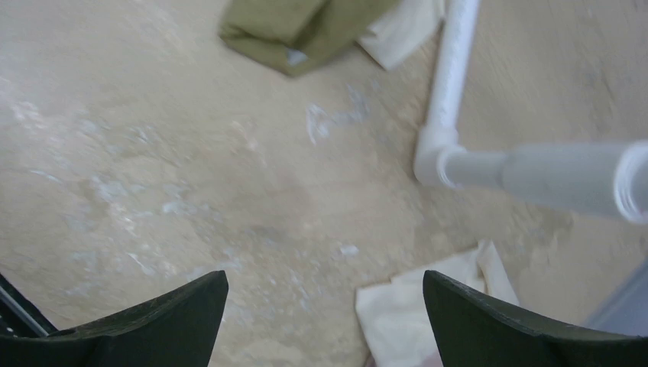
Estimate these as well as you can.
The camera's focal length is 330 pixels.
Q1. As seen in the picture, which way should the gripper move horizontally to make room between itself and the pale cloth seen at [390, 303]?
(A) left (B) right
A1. (A) left

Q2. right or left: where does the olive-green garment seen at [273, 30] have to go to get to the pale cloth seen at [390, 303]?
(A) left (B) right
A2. (B) right

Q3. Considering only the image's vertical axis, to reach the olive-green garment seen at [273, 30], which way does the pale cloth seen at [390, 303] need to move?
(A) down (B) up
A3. (B) up

